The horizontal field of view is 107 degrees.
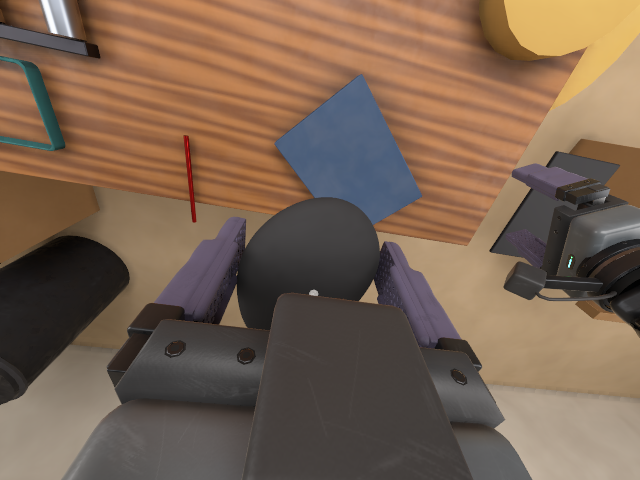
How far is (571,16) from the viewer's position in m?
0.277

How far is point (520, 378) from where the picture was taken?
7.295 feet

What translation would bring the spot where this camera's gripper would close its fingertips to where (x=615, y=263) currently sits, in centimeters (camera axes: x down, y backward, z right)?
(1.5, -4.5, 25.6)

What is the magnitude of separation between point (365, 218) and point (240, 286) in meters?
0.078

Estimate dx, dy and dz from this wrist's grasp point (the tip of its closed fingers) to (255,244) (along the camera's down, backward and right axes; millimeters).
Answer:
(-3, 40, -28)

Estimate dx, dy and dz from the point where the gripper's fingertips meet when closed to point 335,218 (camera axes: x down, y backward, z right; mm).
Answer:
(-16, 42, 12)

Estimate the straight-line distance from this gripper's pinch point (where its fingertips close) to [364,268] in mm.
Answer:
38

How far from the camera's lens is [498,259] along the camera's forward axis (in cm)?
149.6

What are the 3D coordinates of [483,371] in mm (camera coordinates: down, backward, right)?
(1189, -2154, 1479)

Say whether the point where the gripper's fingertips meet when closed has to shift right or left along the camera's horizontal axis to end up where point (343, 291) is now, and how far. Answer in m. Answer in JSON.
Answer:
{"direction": "right", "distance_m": 0.018}

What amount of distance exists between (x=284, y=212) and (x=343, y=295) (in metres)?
0.064

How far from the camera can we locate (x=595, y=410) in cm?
224.1

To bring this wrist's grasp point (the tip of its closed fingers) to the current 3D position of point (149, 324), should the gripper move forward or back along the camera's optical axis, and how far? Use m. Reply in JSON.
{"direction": "back", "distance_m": 0.085}

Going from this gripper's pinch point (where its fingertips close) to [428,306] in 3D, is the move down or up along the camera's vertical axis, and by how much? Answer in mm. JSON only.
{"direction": "down", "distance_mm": 25}

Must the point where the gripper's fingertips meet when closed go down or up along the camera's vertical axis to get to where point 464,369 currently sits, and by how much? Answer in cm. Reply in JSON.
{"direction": "down", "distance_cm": 3.4}

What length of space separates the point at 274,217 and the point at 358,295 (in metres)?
0.078

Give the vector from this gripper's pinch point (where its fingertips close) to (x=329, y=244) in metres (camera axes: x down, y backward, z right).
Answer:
(-0.003, 0.039, 0.009)

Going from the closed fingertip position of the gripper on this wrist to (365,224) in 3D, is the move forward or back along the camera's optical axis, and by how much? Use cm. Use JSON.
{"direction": "back", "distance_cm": 3.2}

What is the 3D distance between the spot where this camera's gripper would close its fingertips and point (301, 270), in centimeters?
3.8

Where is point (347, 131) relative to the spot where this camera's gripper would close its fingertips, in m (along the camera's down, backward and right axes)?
(-0.172, -0.209, 0.047)
